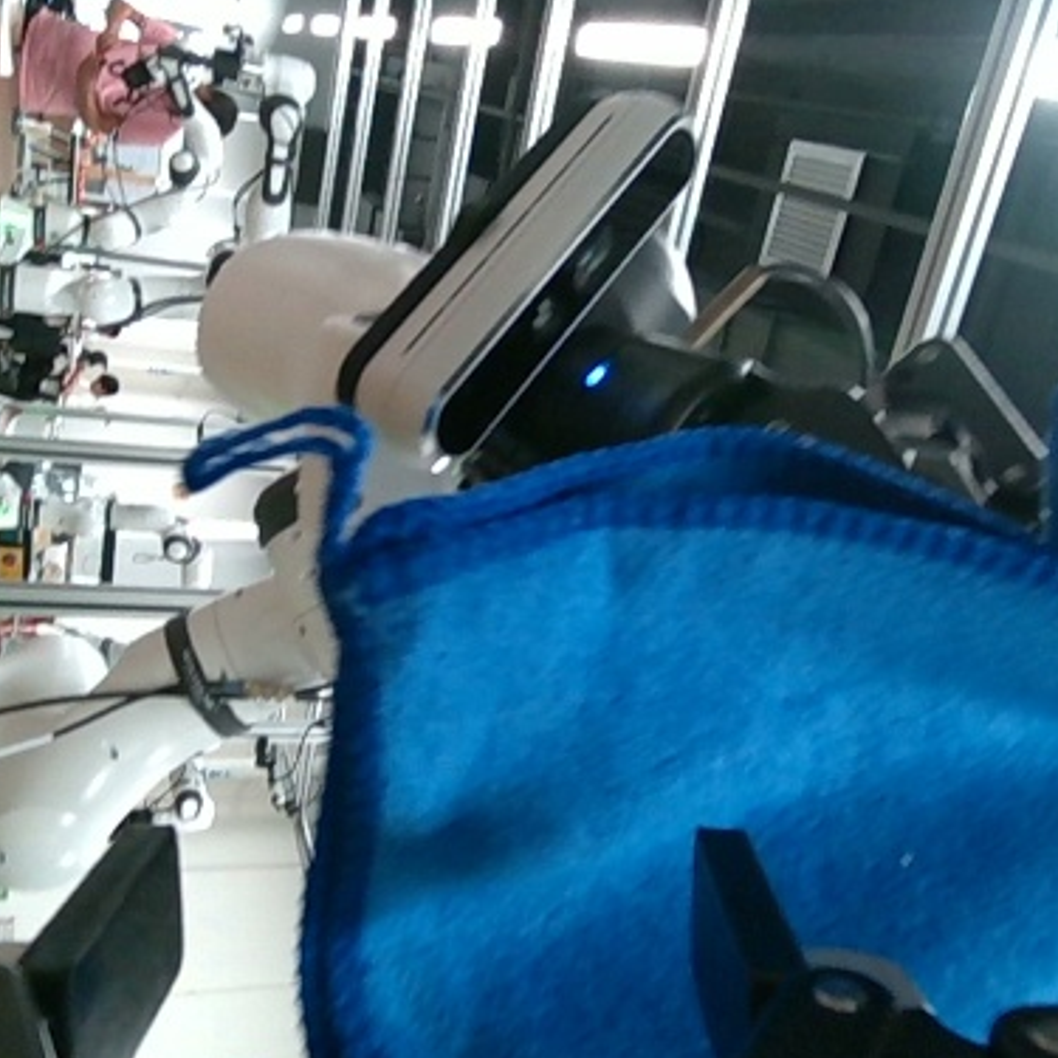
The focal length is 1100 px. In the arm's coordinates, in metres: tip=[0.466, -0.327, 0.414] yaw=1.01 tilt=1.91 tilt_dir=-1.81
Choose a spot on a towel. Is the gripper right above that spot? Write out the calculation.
Towel: pixel (780, 655)
Spot straight below the gripper: left of the picture
Offset right in the picture ≈ 0.025 m
Offset up in the picture ≈ -0.036 m
Picture right, in the arm's axes = (cos(yaw), sin(yaw)) = (cos(1.01), sin(1.01)) = (0.532, 0.847)
Picture up, in the arm's axes = (-sin(yaw), cos(yaw)) = (-0.847, 0.532)
Move = offset right × picture right + offset up × picture up = 0.025 × (0.532, 0.847) + (-0.036) × (-0.847, 0.532) = (0.044, 0.002) m
Target = tip + move = (0.466, -0.327) + (0.044, 0.002) = (0.510, -0.325) m
Distance to move = √(0.044² + 0.002²) = 0.044 m
Lined up (within 0.02 m)? 0.044 ≥ 0.02, so no
